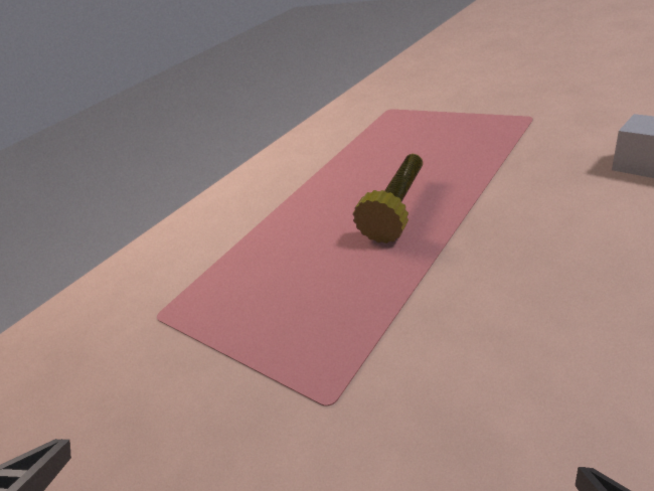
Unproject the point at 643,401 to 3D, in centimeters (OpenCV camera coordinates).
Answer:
(18.1, 8.9, 26.0)

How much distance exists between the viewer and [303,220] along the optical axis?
18.98 inches

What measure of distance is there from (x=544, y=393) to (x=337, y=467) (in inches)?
5.23

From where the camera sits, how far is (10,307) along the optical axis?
80.91 inches

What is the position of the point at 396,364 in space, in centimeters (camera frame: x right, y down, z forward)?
(4.9, 8.3, 31.8)

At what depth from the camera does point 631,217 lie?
37.8 cm

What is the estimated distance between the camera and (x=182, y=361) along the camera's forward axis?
14.40 inches

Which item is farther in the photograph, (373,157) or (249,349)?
(373,157)

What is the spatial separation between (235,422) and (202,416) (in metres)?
0.027

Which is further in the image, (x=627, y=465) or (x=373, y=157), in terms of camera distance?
(x=373, y=157)

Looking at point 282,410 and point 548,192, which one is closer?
point 282,410

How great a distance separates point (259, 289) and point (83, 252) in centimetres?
220.9

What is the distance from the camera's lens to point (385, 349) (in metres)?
0.330

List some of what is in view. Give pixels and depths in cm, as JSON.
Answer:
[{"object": "bolt", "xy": [387, 209], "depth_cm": 39.5}]

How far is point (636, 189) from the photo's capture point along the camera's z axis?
404 millimetres

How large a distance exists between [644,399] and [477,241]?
0.172 m

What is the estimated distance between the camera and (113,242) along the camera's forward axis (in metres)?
2.298

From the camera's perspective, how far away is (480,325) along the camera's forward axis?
328 mm
